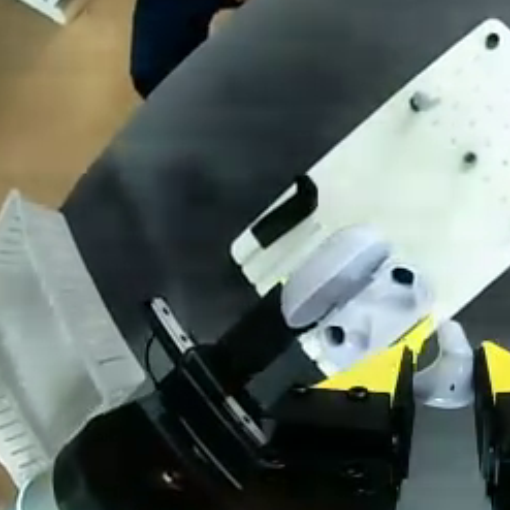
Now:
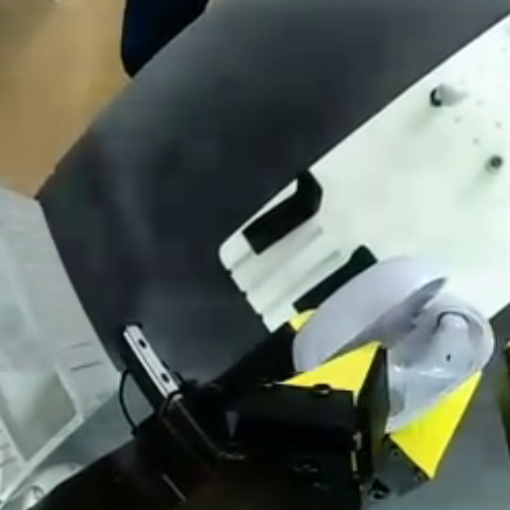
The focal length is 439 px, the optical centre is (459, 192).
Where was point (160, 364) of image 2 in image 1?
[179, 328]
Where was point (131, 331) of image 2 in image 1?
[156, 302]
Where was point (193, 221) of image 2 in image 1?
[204, 224]
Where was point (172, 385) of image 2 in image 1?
[189, 343]
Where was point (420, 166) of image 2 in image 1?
[404, 164]
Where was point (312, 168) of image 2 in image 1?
[309, 171]
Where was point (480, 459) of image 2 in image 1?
[470, 433]
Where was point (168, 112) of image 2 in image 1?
[180, 127]
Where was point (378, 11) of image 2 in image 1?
[363, 28]
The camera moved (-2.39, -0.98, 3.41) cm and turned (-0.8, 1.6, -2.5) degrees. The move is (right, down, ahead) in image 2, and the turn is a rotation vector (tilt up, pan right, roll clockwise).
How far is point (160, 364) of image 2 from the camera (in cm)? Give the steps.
Match in image 1: (179, 328)
Lens distortion: too large to triangulate
Depth by eye ≈ 12.2 cm
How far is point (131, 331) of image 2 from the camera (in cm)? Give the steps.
Match in image 1: (156, 302)
Lens distortion: too large to triangulate
Depth by eye ≈ 12.0 cm
